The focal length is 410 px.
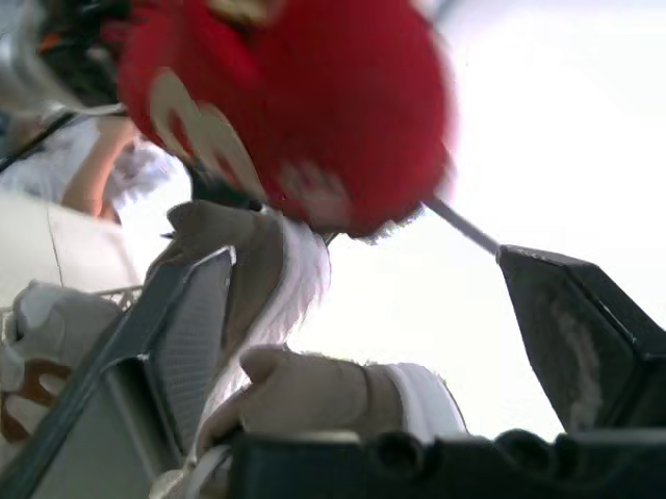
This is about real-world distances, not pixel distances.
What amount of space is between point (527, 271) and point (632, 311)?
0.080 feet

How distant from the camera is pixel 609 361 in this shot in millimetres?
64

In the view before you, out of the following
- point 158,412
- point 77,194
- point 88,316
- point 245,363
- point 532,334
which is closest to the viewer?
point 158,412

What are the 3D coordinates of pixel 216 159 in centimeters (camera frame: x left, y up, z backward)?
(3.3, 2.5, -11.6)

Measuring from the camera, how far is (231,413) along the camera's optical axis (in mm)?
200

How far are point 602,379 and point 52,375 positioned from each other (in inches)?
11.30

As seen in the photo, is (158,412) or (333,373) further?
(333,373)

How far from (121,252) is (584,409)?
748 millimetres

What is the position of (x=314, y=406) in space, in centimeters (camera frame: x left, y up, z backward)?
(0.7, -6.5, -16.6)

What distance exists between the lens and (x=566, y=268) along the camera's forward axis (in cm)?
7.6

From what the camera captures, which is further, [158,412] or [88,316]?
[88,316]

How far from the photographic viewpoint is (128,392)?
0.060m

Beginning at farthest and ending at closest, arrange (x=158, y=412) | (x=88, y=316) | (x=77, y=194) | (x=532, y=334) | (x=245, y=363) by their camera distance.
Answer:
(x=77, y=194) → (x=88, y=316) → (x=245, y=363) → (x=532, y=334) → (x=158, y=412)

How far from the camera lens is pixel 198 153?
0.407 feet

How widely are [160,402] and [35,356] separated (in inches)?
9.41

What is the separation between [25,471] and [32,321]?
0.800 ft

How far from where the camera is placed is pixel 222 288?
9.4 cm

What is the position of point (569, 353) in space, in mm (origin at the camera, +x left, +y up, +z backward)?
(-44, -20, -74)

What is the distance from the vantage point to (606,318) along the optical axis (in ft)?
0.215

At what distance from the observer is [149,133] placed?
14.6 centimetres

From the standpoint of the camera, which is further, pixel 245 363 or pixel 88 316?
pixel 88 316

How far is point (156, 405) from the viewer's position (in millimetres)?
63
